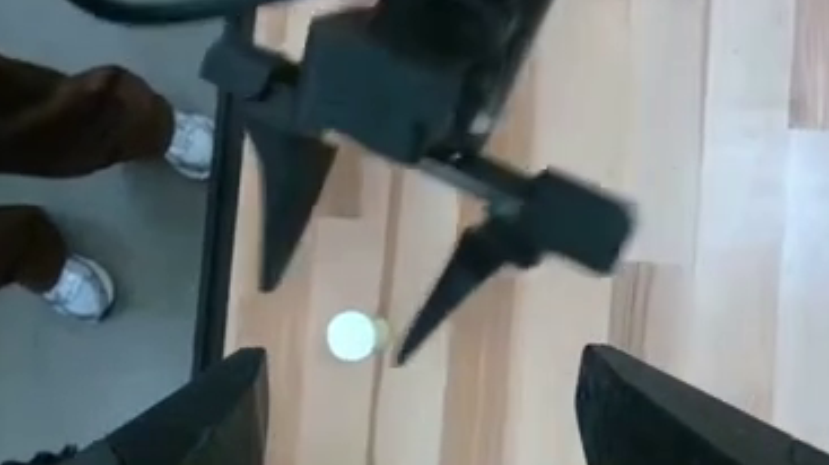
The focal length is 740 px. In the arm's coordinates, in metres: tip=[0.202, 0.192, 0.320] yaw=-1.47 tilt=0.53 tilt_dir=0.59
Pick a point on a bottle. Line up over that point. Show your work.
Bottle: pixel (348, 335)
Spot straight below the gripper: (527, 341)
Gap right in the image ≈ -0.088 m
Gap up in the image ≈ 0.004 m
Image right, in the arm's axes = (cos(yaw), sin(yaw)) = (cos(-1.47), sin(-1.47)) = (0.101, -0.995)
Image up, in the arm's axes = (-sin(yaw), cos(yaw)) = (0.995, 0.101)
Move = gap right * image right + gap up * image up = -0.088 * (0.101, -0.995) + 0.004 * (0.995, 0.101) = (-0.005, 0.088) m
Target = tip + move = (0.202, 0.192) + (-0.005, 0.088) = (0.197, 0.280) m
Distance to move = sqrt((-0.005)^2 + 0.088^2) = 0.088 m
Lined up before moving (within 0.02 m)? 0.088 >= 0.02, so no
